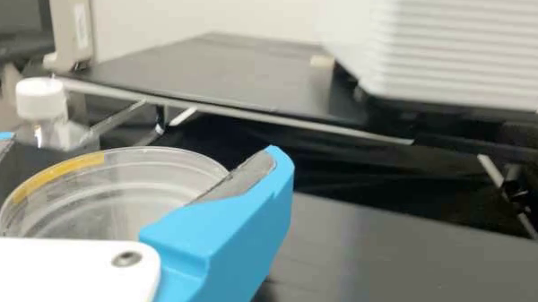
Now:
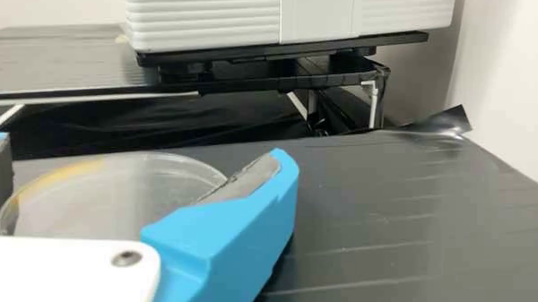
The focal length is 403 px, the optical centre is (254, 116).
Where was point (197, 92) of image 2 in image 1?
[412, 141]
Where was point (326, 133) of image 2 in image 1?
[527, 210]
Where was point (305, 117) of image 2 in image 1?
[498, 183]
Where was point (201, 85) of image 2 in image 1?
[418, 136]
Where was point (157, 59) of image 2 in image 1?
[384, 103]
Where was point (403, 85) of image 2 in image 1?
out of view
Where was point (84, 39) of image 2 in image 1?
[280, 56]
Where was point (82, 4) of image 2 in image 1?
[273, 19]
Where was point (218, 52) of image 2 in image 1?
[456, 109]
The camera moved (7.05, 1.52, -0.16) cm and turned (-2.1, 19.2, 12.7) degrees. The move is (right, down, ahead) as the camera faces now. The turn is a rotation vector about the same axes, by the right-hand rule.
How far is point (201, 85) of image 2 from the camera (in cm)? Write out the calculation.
Same point in image 1: (418, 136)
Lens distortion: small
Corrected for the turn = (418, 136) rotated by (2.1, -19.2, -12.7) degrees = (274, 101)
Parallax in x = 274 - 201 = 73 px
Pixels from centre = 274 - 254 = 20 px
Depth = (focal length * move right - pixels from centre * move ahead) / parallax = (403 * 7.05 - 20 * (-0.16)) / 73 = (2841.15 - (-3.2)) / 73 = 2844.35 / 73 = 39.0 cm
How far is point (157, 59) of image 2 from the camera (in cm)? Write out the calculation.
Same point in image 1: (384, 103)
Lens distortion: small
Corrected for the turn = (384, 103) rotated by (2.1, -19.2, -12.7) degrees = (239, 77)
Parallax in x = 239 - 157 = 82 px
Pixels from centre = 239 - 254 = -15 px
Depth = (focal length * move right - pixels from centre * move ahead) / parallax = (403 * 7.05 - (-15) * (-0.16)) / 82 = (2841.15 - 2.4) / 82 = 2838.75 / 82 = 34.6 cm
